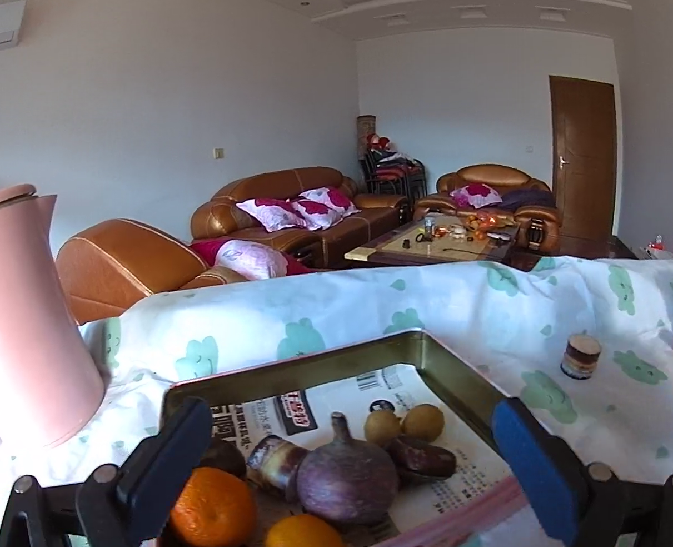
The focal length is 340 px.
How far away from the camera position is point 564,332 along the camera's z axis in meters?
0.28

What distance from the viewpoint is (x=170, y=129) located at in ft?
7.32

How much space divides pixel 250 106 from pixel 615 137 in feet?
13.95

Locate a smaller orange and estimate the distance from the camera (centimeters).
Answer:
(304, 543), 11.2 centimeters

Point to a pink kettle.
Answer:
[11, 324]

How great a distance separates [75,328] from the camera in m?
0.26

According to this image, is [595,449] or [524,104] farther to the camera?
[524,104]

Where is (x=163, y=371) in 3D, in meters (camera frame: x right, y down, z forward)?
(-0.164, 0.089, 0.282)

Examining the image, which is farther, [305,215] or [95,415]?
[305,215]

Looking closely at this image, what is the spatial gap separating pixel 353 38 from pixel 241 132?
2.60 m

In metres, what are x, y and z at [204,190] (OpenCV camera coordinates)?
(-1.083, -0.694, 2.591)

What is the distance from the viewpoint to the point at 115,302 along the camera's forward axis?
1.03m

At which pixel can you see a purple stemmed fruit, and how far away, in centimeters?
(348, 477), 13.6 centimeters

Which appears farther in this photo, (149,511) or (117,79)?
(117,79)

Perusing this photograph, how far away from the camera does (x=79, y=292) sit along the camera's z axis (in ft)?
3.83

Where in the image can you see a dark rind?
[273,463]

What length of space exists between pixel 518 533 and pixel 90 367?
1.227 feet

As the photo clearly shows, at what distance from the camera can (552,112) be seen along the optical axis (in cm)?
326.7

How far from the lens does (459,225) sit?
7.072 feet

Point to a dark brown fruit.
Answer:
(425, 460)

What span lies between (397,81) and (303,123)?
1624 millimetres

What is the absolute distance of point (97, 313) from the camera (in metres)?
1.13
